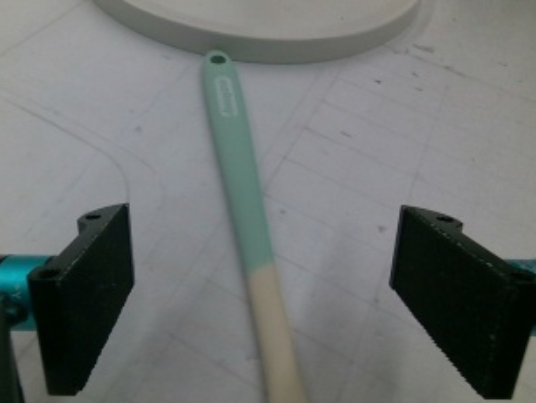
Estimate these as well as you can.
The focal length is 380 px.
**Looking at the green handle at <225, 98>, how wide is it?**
1.2 cm

